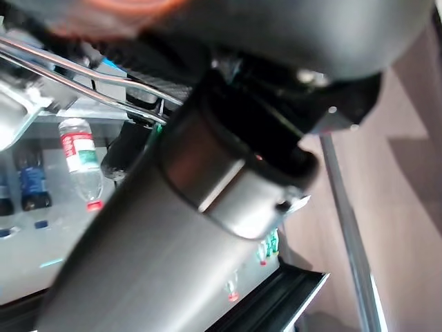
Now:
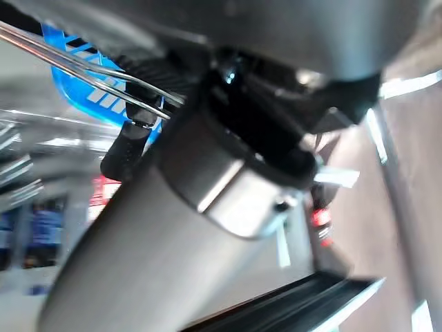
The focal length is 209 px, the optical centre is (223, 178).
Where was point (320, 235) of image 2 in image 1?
hidden
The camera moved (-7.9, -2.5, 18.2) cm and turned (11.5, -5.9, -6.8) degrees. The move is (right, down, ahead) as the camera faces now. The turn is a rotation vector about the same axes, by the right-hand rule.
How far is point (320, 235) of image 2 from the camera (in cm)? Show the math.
Same point in image 1: hidden, so can't triangulate
Estimated depth ≈ 74.7 cm
